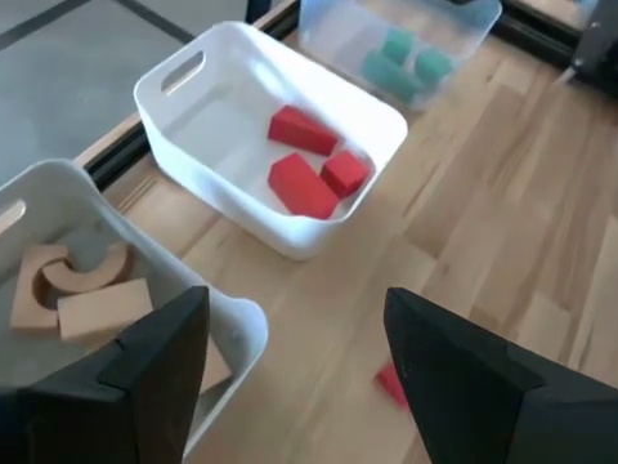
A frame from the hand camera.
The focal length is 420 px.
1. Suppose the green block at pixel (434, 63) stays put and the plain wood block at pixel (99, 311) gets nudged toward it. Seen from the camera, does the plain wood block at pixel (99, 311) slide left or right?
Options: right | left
right
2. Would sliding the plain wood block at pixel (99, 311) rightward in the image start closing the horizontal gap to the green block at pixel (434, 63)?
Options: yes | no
yes
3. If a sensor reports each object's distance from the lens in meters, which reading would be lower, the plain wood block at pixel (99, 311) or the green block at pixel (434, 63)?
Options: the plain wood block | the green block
the plain wood block
